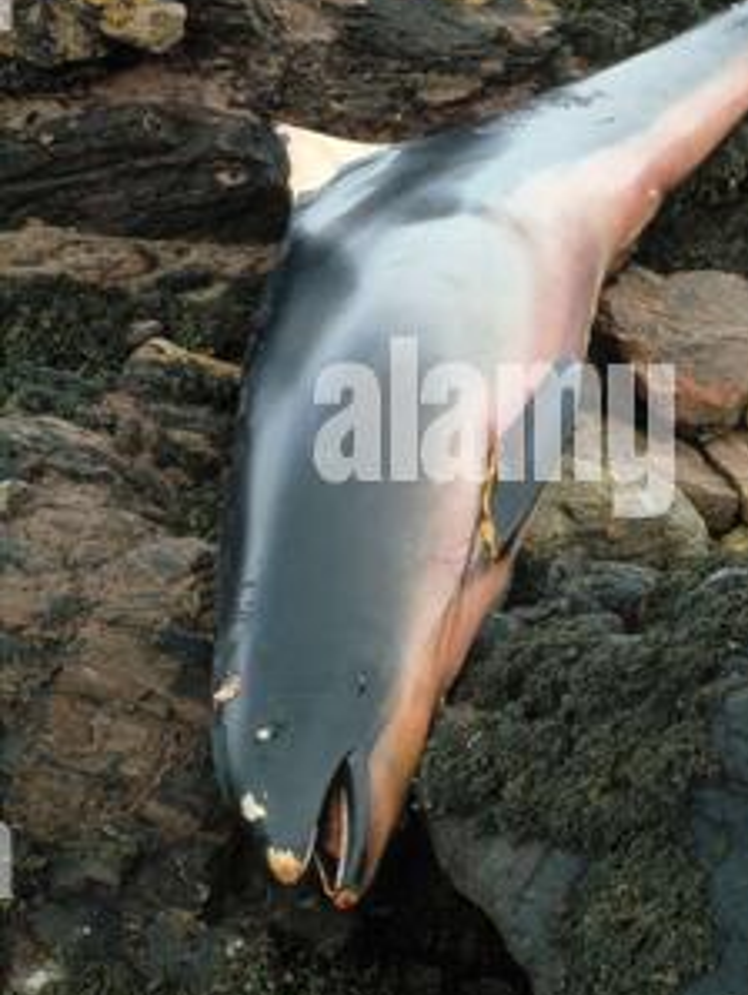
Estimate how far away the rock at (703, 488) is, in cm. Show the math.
Opposite edges: (675, 442), (734, 526)
Actual size ~ 28.3 cm
Size in the image = sqrt((734 - 675)**2 + (526 - 442)**2) = 103 px
Focal length ~ 2770 px
Depth = focal length * actual size / size in the image = 2770 * 28.3 / 103 = 761.1 cm
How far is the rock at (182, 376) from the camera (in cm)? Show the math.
Opposite edges: (127, 356), (236, 395)
Actual size ~ 31.4 cm
Size in the image = sqrt((236 - 127)**2 + (395 - 356)**2) = 116 px
Depth = focal length * actual size / size in the image = 2770 * 31.4 / 116 = 749.8 cm
